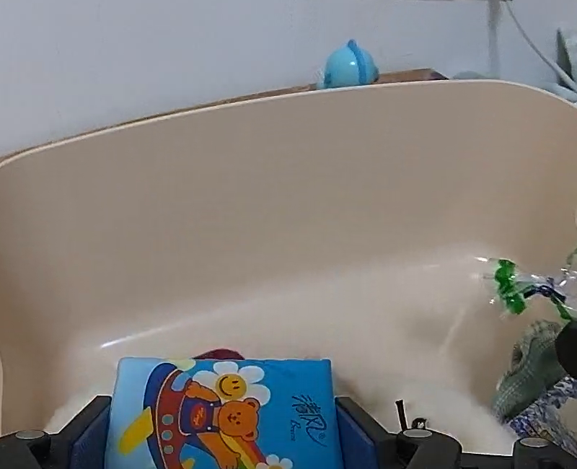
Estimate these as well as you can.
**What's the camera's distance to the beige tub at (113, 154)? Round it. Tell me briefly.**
I'd say 0.22 m.

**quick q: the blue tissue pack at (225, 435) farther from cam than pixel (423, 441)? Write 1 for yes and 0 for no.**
1

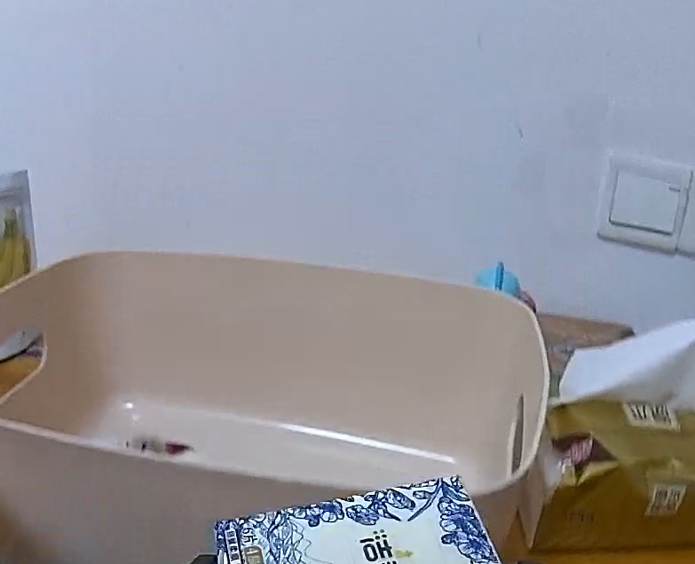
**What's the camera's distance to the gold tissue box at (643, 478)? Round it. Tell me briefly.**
I'd say 0.31 m.

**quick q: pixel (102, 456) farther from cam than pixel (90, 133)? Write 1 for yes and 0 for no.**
0

